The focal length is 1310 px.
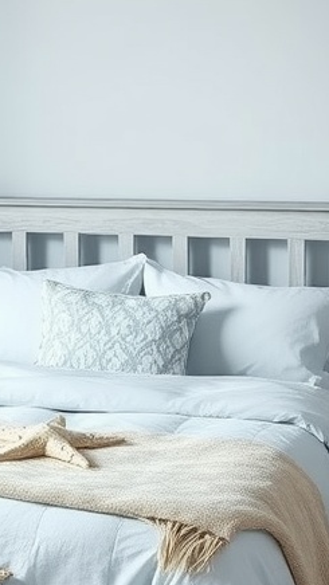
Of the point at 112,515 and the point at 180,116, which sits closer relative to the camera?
the point at 112,515

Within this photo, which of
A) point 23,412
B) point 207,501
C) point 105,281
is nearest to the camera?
point 207,501

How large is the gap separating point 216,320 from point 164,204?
0.54 m

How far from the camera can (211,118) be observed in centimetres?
447

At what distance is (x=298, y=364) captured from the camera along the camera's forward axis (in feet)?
13.0

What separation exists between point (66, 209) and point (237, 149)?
2.09 feet

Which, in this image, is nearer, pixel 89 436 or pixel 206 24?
pixel 89 436

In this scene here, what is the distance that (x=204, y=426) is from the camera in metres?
3.39

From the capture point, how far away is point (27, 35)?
4.65 meters

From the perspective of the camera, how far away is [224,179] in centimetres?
447

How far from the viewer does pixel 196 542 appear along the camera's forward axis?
269cm

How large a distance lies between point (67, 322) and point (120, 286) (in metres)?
0.37

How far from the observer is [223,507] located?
2.74 m

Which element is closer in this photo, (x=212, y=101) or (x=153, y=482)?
(x=153, y=482)

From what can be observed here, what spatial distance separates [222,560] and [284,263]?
72.9 inches

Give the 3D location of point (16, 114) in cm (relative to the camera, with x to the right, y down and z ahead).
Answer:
(-54, -64, 470)

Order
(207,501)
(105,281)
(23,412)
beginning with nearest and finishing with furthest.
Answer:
(207,501) → (23,412) → (105,281)

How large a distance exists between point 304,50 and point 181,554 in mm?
2169

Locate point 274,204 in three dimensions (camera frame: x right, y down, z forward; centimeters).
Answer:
(36, -29, 430)

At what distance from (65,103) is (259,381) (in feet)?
4.63

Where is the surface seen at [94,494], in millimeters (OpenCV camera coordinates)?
(-148, 424, 2828)

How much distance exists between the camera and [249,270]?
444cm

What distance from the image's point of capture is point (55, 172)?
15.3 ft
